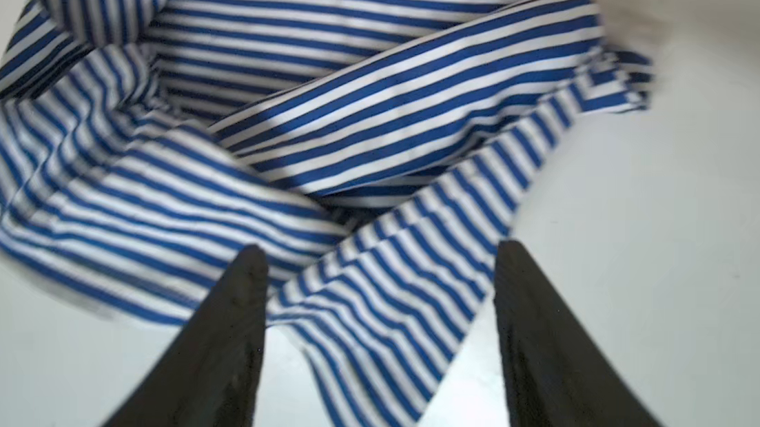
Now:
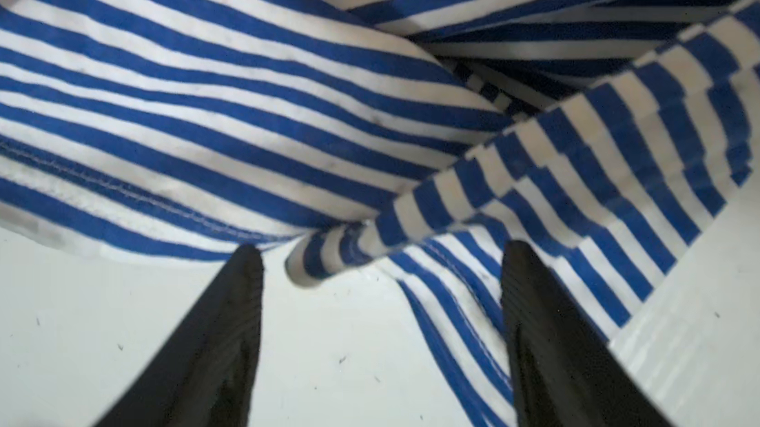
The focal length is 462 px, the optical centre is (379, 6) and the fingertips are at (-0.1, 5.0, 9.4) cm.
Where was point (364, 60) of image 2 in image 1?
[279, 208]
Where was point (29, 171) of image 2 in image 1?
[97, 275]
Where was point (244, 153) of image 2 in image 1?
[210, 267]
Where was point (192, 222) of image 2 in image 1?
[184, 302]
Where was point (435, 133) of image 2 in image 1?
[312, 247]
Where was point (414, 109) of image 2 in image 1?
[303, 235]
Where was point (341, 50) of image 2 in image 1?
[268, 203]
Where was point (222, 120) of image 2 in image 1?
[205, 243]
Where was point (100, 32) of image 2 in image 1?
[147, 194]
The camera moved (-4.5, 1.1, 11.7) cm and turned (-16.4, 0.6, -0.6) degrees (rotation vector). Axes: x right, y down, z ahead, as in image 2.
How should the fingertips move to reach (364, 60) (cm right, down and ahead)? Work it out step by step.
Match in image 1: (279, 208)
Lens distortion: small
With the camera's turn undone = (279, 208) rotated by (16.4, -0.6, 0.6) degrees = (280, 64)
Shift in x = 280 - 364 = -84 px
Pixels from centre = 280 - 379 = -99 px
Depth = (focal length * move right - pixels from centre * move ahead) / shift = (462 * (-4.5) - (-99) * 11.7) / (-84) = (-2079 - (-1158.3)) / (-84) = -920.7 / (-84) = 11.0 cm
Right of the camera = (x - centre x) * depth / focal length = (364 - 379) * 11.0 / 462 = -0.4 cm
Down from the camera = (y - centre y) * depth / focal length = (60 - 6) * 11.0 / 462 = 1.3 cm
From the fingertips = (right, down, depth) - fingertips = (-0.4, 1.3, 11.0) - (-0.1, 5.0, 9.4) = (-0.3, -3.7, 1.6) cm
Between the fingers? no
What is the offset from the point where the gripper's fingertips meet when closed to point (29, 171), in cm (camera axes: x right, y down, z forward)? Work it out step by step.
Match in image 1: (97, 275)
Lens distortion: small, but non-square pixels can throw off triangulation
Estimated depth ≈ 11.8 cm
Right of the camera ≈ -9.0 cm
Down from the camera ≈ 3.9 cm
From the fingertips = (right, down, depth) - fingertips = (-9.0, 3.9, 11.8) - (-0.1, 5.0, 9.4) = (-8.9, -1.1, 2.4) cm
Between the fingers? no
